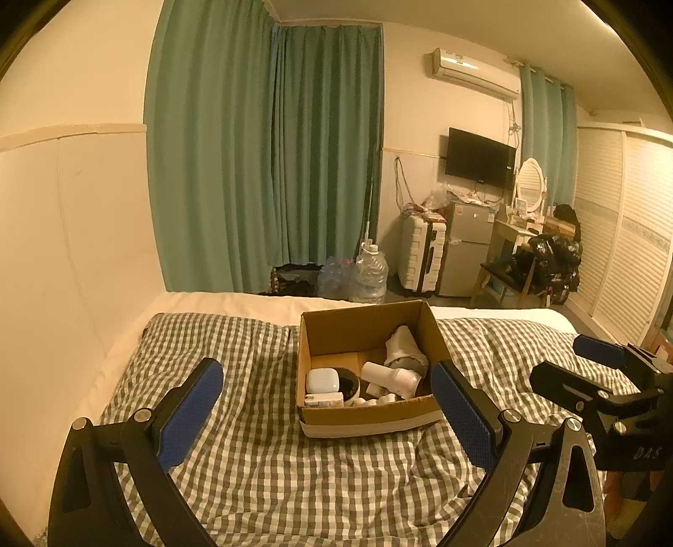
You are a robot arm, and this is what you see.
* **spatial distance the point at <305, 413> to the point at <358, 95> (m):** 2.30
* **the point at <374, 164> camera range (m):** 2.06
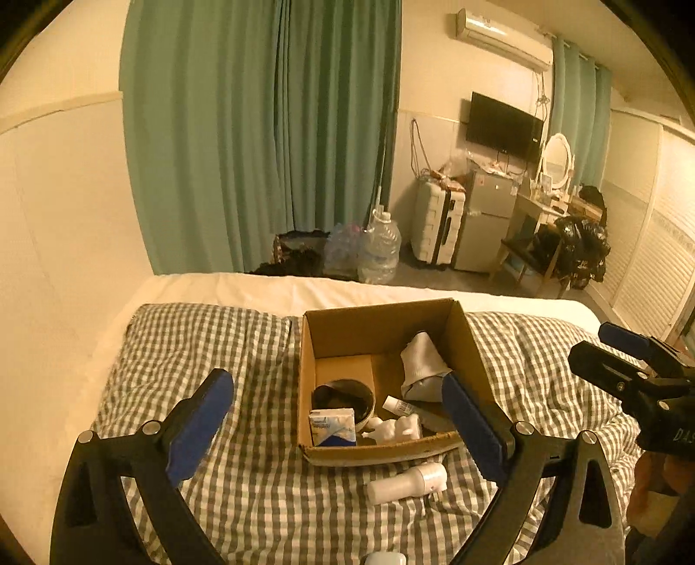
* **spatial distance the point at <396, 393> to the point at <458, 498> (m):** 0.19
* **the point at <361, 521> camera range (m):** 0.24
